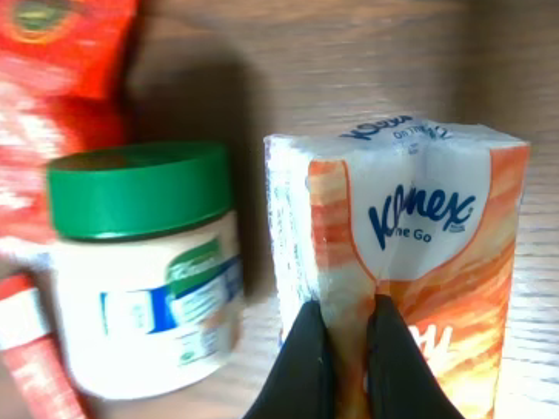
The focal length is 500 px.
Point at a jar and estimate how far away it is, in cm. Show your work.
Location: (145, 253)
Edge pixels: (54, 280), (238, 260)
Apparent size = sqrt((238 - 54)^2 + (280 - 260)^2) = 185 px
Physical size: about 6.3 cm
Depth = focal length * physical size / apparent size = 500 * 6.3 / 185 = 17.0 cm
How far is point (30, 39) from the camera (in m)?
0.188
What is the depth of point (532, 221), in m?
0.187
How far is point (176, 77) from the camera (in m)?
0.217
